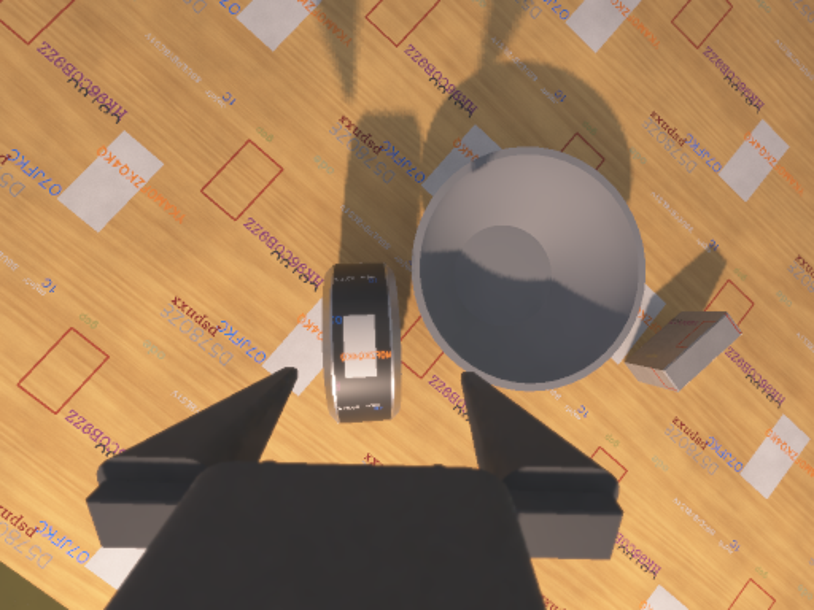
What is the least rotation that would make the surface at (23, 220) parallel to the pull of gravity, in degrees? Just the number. 90
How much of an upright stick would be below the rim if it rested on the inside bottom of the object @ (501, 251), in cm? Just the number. 4.4
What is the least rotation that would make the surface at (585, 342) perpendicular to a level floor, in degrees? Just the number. 27
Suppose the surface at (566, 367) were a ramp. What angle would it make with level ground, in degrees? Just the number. 71
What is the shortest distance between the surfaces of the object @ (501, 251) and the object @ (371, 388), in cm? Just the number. 1.0
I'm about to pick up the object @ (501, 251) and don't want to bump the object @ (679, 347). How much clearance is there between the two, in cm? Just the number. 4.2
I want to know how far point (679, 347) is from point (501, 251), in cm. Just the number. 12.9
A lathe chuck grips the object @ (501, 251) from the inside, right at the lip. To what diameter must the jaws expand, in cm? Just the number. 12.9
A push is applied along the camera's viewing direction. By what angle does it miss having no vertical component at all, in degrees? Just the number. 83
